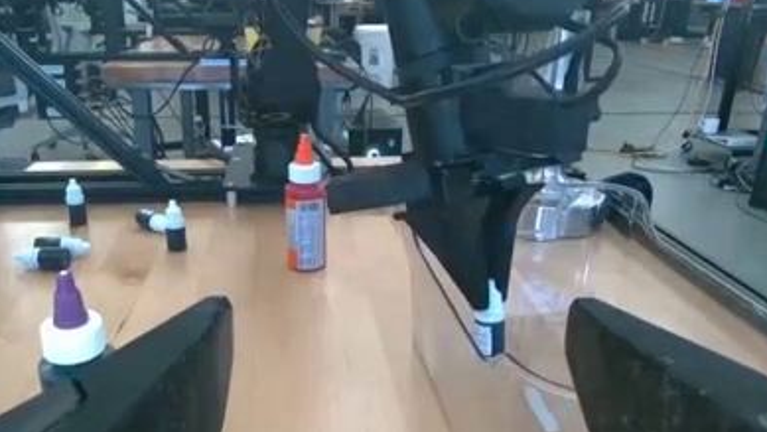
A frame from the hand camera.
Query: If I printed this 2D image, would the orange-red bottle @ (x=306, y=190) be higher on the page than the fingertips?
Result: yes
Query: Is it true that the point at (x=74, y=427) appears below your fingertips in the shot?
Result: yes
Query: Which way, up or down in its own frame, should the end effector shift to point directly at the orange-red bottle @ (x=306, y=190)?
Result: down
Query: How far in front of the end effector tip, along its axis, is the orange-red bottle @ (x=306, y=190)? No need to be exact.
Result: 0.42 m
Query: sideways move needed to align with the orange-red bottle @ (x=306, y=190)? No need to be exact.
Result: 0.04 m to the left
